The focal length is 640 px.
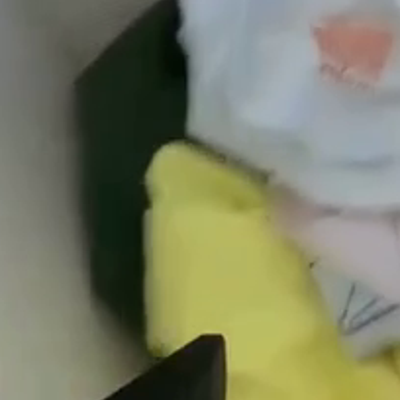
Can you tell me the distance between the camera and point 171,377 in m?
0.087

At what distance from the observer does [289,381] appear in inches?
9.26

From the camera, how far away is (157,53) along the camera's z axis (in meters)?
0.373

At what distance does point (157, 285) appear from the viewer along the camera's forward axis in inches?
10.91

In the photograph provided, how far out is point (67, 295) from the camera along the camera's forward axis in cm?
29.3

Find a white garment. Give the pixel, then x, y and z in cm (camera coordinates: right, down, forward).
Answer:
[359, 20], at (6.5, -7.2, 25.4)

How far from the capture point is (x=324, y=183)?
255mm

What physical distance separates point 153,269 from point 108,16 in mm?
185

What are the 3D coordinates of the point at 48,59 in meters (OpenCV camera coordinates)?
(-0.081, -0.077, 0.379)

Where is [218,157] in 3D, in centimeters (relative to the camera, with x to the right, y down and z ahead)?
(1.0, -1.9, 30.1)

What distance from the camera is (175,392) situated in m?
0.081

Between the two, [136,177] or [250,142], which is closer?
[250,142]

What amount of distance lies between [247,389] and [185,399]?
167mm

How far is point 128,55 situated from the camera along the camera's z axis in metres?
0.378

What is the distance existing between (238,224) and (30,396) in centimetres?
10.3

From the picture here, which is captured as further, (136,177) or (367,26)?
(136,177)

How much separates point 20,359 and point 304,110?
0.144m
